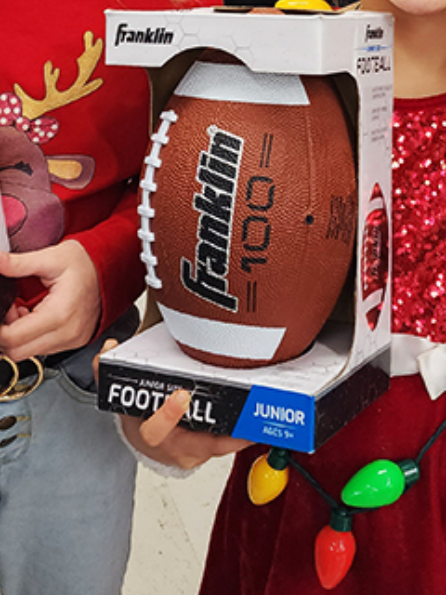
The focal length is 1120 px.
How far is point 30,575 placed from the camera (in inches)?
47.1

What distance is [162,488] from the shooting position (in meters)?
2.45

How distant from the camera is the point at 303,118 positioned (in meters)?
0.81

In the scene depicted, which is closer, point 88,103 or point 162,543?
point 88,103

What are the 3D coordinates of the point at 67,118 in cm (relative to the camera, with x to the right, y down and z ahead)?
(-15, -17, 104)

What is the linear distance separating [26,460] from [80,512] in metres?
0.08

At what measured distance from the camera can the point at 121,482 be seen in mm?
1191

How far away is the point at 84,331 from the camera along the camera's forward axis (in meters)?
1.00

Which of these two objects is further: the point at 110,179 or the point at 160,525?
the point at 160,525

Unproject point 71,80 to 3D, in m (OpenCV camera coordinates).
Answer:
(-0.14, -0.20, 1.04)

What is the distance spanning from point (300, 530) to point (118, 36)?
0.52 metres

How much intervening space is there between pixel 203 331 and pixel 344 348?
0.11 m

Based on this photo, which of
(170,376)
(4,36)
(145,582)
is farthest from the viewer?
(145,582)

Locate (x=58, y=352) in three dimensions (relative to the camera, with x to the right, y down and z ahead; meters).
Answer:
(-0.15, 0.05, 1.07)

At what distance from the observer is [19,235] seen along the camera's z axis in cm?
102

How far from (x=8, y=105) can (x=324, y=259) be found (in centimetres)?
36

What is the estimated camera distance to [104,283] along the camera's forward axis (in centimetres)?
100

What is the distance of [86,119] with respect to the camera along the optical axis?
1.05 m

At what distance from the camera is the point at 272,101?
0.81m

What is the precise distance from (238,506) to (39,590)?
0.22 m

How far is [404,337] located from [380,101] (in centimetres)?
25

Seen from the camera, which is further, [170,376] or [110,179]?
[110,179]

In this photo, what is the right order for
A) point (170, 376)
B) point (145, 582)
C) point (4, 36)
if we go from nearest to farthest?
1. point (170, 376)
2. point (4, 36)
3. point (145, 582)
